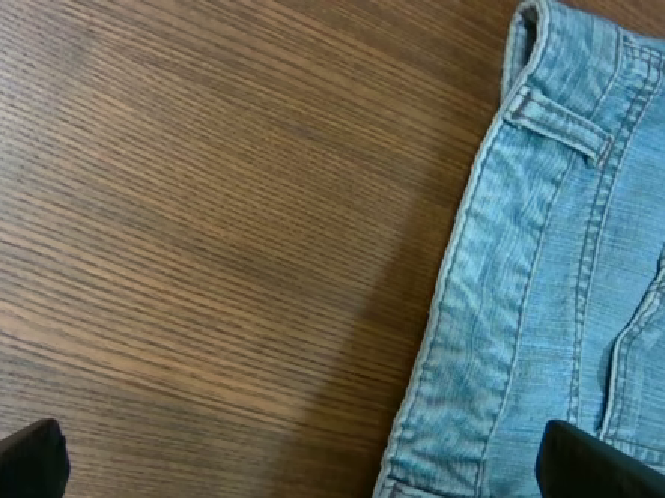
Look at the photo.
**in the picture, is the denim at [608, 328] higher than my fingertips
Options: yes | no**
yes

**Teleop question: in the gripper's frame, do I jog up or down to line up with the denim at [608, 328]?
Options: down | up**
down

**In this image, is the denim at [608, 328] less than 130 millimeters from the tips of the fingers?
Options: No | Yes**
No

